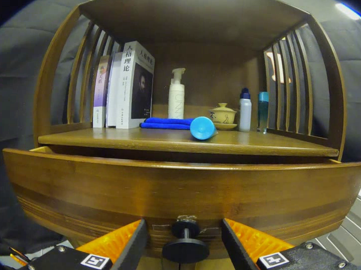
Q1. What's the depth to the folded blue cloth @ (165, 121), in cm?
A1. ~38.6 centimeters.

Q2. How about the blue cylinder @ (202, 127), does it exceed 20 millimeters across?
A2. Yes.

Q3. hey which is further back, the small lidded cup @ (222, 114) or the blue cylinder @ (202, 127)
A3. The small lidded cup.

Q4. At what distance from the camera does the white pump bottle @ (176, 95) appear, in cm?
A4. ~41.6 centimeters.

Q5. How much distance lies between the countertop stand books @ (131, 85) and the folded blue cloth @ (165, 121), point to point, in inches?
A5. ~5.2 inches.

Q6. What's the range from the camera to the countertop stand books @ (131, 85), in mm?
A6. ~343 millimeters.

